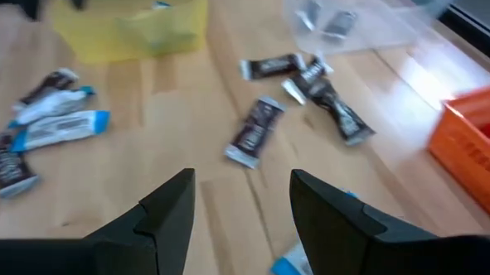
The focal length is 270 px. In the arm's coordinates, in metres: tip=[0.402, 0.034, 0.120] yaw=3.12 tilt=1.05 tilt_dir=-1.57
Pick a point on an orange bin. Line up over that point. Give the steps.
Orange bin: pixel (459, 144)
Spot straight below the gripper: (244, 265)
Offset right in the image ≈ 0.187 m
Offset up in the image ≈ 0.085 m
Image right, in the arm's axes = (cos(yaw), sin(yaw)) = (cos(3.12), sin(3.12)) = (-1.000, 0.022)
Image up, in the arm's axes = (-sin(yaw), cos(yaw)) = (-0.022, -1.000)
Move = offset right × image right + offset up × image up = 0.187 × (-1.000, 0.022) + 0.085 × (-0.022, -1.000) = (-0.189, -0.081) m
Target = tip + move = (0.402, 0.034) + (-0.189, -0.081) = (0.213, -0.047) m
Length of the move = √((-0.189)² + (-0.081)²) = 0.206 m
Lined up before the move (within 0.02 m)? 0.206 ≥ 0.02, so no
